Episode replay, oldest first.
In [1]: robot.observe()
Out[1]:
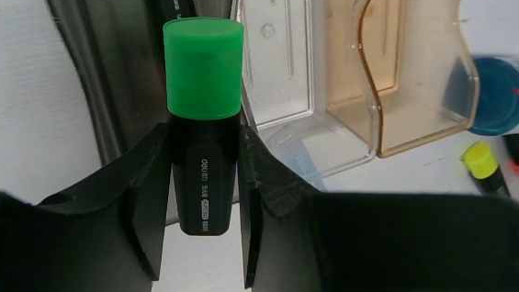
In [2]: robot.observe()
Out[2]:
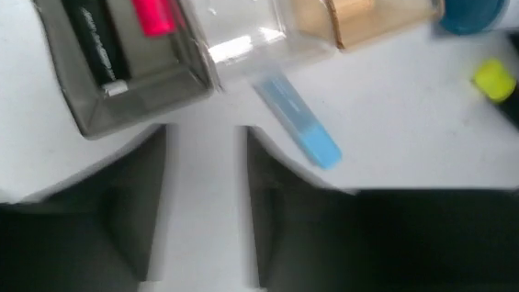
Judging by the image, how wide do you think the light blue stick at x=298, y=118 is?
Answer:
Best guess: 2.6 cm.
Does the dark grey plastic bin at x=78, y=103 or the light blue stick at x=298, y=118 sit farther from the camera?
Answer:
It's the light blue stick.
